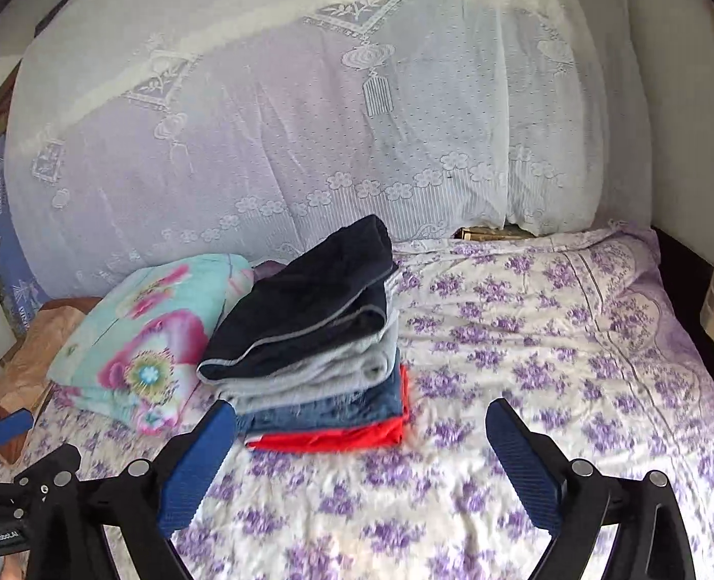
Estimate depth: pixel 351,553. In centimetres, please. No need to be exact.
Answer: Around 25 centimetres.
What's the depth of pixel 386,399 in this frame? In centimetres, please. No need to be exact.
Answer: Its depth is about 37 centimetres.
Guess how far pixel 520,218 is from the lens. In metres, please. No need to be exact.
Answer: It's roughly 0.58 metres from the lens.
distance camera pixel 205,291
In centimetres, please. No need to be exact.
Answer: 58 centimetres from the camera.
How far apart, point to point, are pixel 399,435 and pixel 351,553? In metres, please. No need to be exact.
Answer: It comes to 0.17 metres.
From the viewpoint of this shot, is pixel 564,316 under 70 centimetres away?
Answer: Yes.
